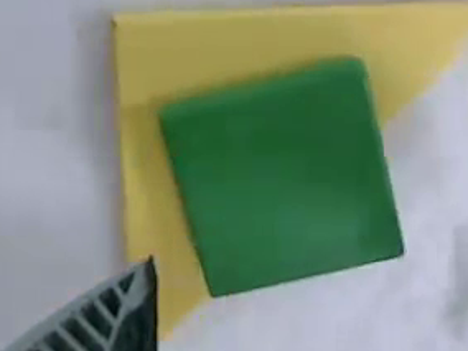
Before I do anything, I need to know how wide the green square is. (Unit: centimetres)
About 3.8 centimetres.

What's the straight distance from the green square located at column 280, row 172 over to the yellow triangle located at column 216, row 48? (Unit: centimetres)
Roughly 2.6 centimetres in a straight line.

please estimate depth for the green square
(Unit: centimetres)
13.8 centimetres from the camera.

